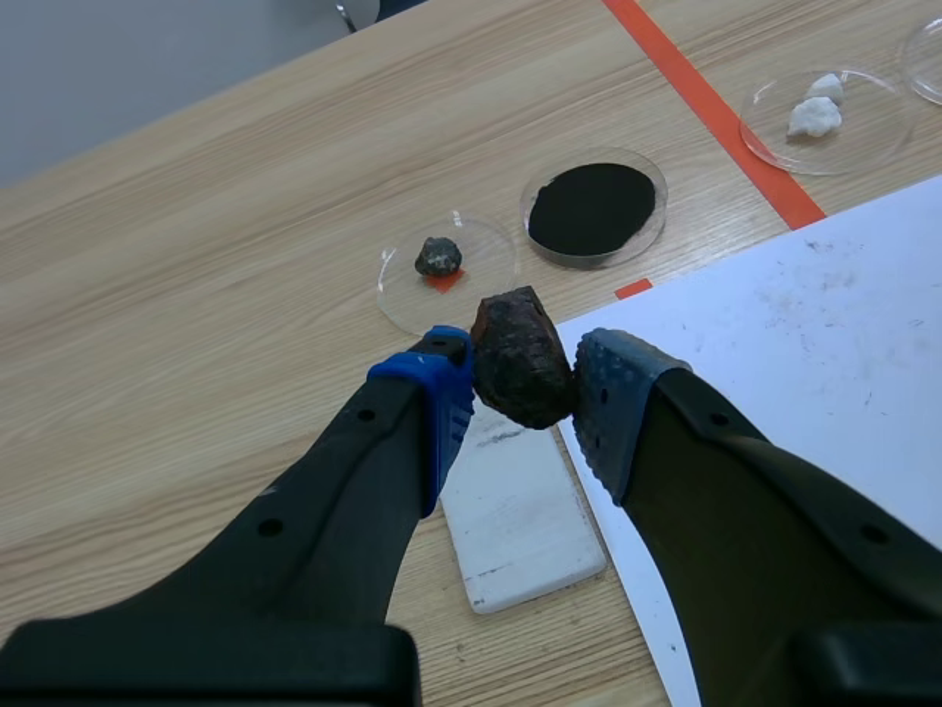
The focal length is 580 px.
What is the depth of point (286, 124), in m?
0.49
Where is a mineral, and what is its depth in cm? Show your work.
Pixel: (521, 363)
Edge pixels: (472, 380), (561, 345)
Apparent span = sqrt((561 - 472)^2 + (380 - 345)^2) = 96 px
Physical span ≈ 2.4 cm
Depth = focal length * physical span / apparent span = 580 * 2.4 / 96 = 14.5 cm
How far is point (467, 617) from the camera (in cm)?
26.0
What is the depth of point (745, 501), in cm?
8.9
